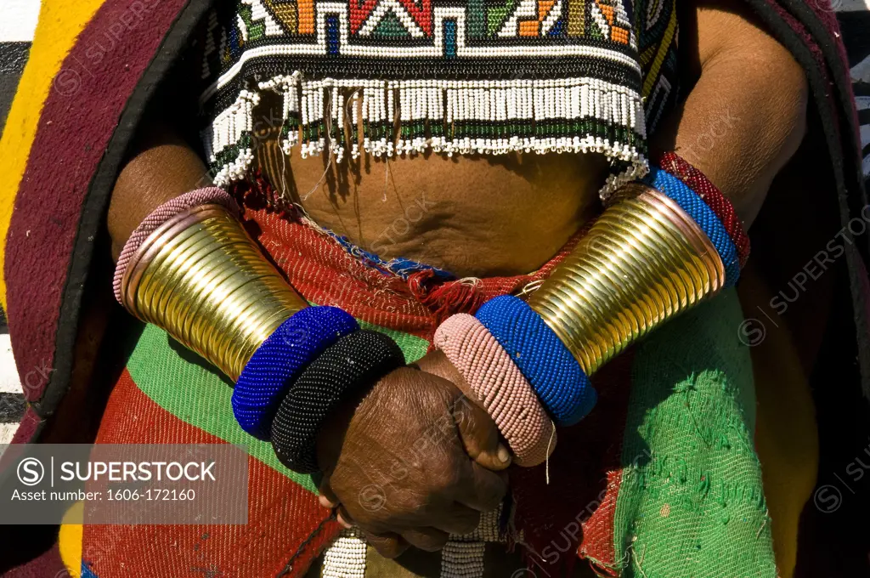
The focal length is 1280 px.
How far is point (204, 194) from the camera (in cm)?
86.7
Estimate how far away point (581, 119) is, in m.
0.851
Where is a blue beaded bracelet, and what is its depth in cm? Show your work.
Pixel: (285, 364)
Opposite edges: (236, 420), (331, 308)
Span in the image = √((331 − 236)² + (420 − 308)²) = 147 px
Real span ≈ 9.2 cm
Distance from the camera = focal length × real span ÷ span in the image = 1280 × 9.2 ÷ 147 = 80.1 cm
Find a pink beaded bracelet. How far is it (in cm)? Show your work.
Pixel: (498, 387)
Opposite edges: (450, 317), (546, 458)
Span in the image = √((546 − 450)² + (458 − 317)²) = 171 px
Real span ≈ 10.8 cm
Distance from the camera = focal length × real span ÷ span in the image = 1280 × 10.8 ÷ 171 = 80.8 cm
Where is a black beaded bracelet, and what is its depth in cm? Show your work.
Pixel: (329, 393)
Opposite edges: (277, 454), (381, 333)
Span in the image = √((381 − 277)² + (454 − 333)²) = 160 px
Real span ≈ 9.9 cm
Distance from the camera = focal length × real span ÷ span in the image = 1280 × 9.9 ÷ 160 = 79.2 cm
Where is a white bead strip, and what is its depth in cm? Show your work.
Pixel: (437, 114)
Opposite edges: (214, 121), (642, 117)
Span in the image = √((642 − 214)² + (121 − 117)²) = 428 px
Real span ≈ 28.5 cm
Distance from the camera = focal length × real span ÷ span in the image = 1280 × 28.5 ÷ 428 = 85.2 cm
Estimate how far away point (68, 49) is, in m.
0.936
